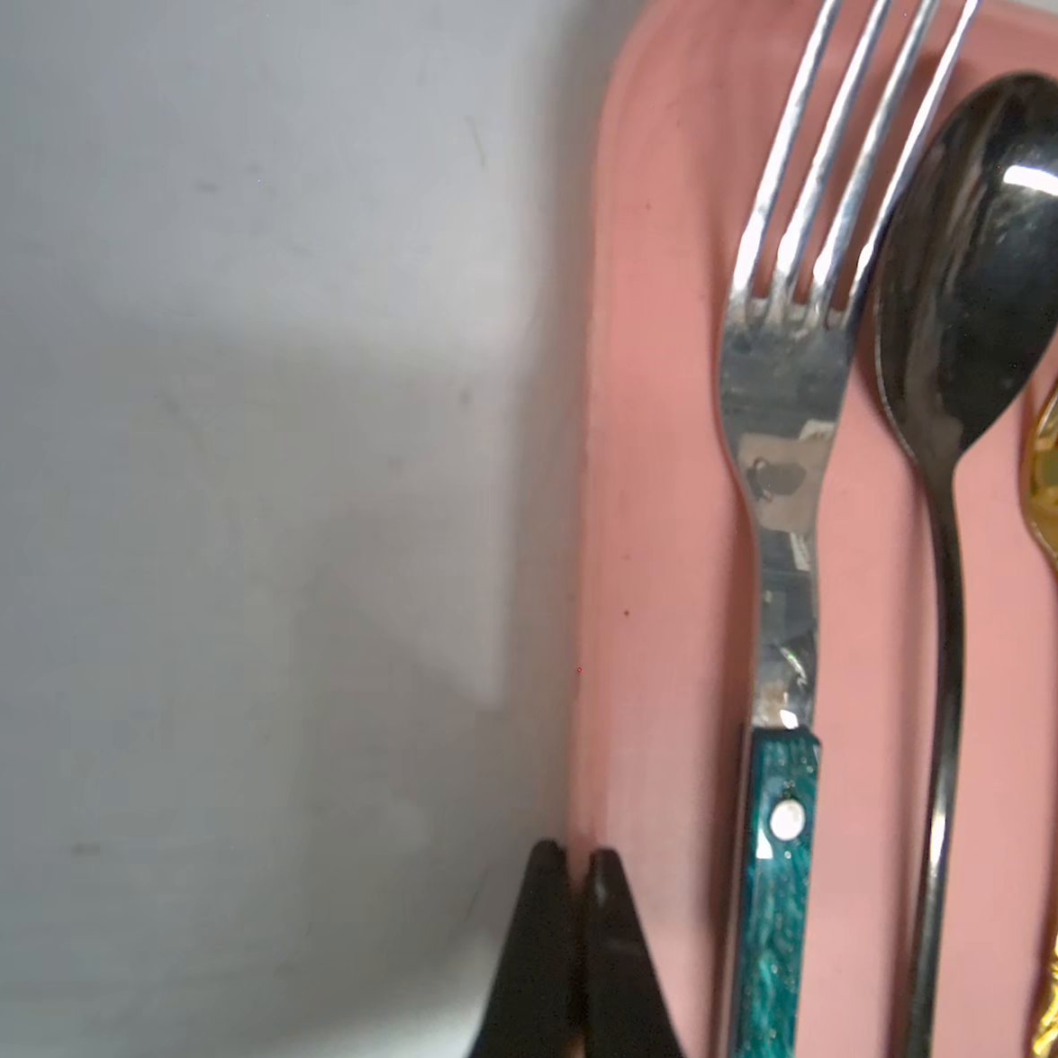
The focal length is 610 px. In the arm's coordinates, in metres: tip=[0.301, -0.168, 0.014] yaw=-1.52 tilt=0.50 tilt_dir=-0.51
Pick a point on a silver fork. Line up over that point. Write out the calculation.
Silver fork: pixel (784, 335)
Spot straight below the gripper: (573, 857)
Gap right in the image ≈ 0.037 m
Gap up in the image ≈ 0.080 m
Image right, in the arm's axes = (cos(yaw), sin(yaw)) = (cos(-1.52), sin(-1.52)) = (0.051, -0.999)
Image up, in the arm's axes = (-sin(yaw), cos(yaw)) = (0.999, 0.051)
Move = gap right × image right + gap up × image up = 0.037 × (0.051, -0.999) + 0.080 × (0.999, 0.051) = (0.082, -0.033) m
Goal = tip + move = (0.301, -0.168) + (0.082, -0.033) = (0.383, -0.201) m
Distance to move = √(0.082² + (-0.033)²) = 0.088 m
Already lined up (within 0.02 m)? 0.088 ≥ 0.02, so no
